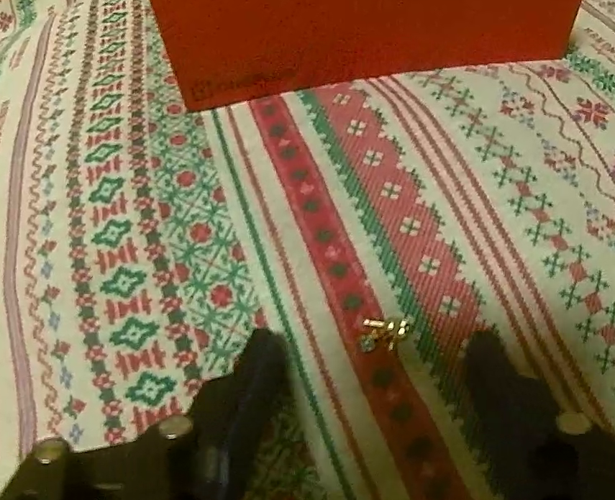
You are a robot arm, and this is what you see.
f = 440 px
Compared with the small gold earring at <385, 334>, is the red box at <367, 8> farther from the camera? yes
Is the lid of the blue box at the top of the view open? The box is red, not blue.
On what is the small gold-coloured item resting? On the patterned fabric
i need the depth for pixel <385, 398>
A rough figure will do. Along the camera's viewing axis, pixel <385, 398> is 11 centimeters out.
26 centimeters — is pixel <413, 426> closer than that to the camera? yes
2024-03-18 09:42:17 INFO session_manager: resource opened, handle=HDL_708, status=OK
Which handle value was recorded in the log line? The recorded handle value was HDL_708.
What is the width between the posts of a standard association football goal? 7.32 metres
From where the camera sits, does pixel <441, 405> lie nearer than pixel <339, 290>? yes
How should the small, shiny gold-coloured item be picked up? It should be grasped lightly and precisely so that it is neither bent nor dropped.
